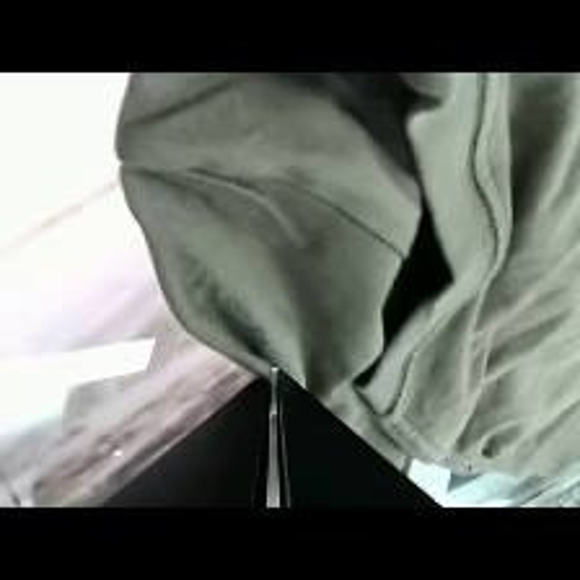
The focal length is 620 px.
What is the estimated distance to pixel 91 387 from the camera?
19.1 centimetres

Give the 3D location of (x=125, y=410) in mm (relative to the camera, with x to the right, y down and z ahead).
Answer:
(-47, 36, 205)

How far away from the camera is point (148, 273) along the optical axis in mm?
178

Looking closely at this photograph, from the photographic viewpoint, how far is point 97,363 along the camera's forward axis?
18.6cm

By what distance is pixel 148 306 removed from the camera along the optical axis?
0.185 metres

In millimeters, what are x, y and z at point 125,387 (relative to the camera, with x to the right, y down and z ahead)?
(-46, 28, 198)

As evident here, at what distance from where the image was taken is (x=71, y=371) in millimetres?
183

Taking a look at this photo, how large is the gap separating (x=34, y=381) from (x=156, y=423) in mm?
52

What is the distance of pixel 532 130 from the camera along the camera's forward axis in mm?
225

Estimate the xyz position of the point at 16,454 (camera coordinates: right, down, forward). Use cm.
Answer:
(-7.7, 4.7, 19.0)

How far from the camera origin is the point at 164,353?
0.199 m

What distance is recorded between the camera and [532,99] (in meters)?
0.215

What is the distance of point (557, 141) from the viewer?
22.7 centimetres

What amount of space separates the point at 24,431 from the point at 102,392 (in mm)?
25
